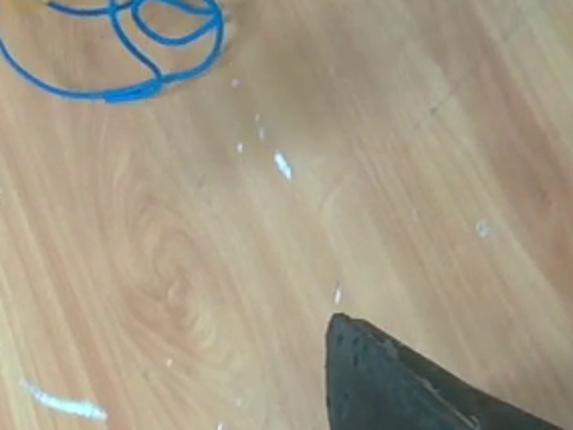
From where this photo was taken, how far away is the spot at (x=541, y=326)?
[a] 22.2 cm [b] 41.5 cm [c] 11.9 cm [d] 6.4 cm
a
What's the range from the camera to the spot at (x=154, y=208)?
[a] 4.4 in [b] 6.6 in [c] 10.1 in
c
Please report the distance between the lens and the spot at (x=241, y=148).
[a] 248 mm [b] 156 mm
a
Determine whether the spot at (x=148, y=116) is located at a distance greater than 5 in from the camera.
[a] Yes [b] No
a
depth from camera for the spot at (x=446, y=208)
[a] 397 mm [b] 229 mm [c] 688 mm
b
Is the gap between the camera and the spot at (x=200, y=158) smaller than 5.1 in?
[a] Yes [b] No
b
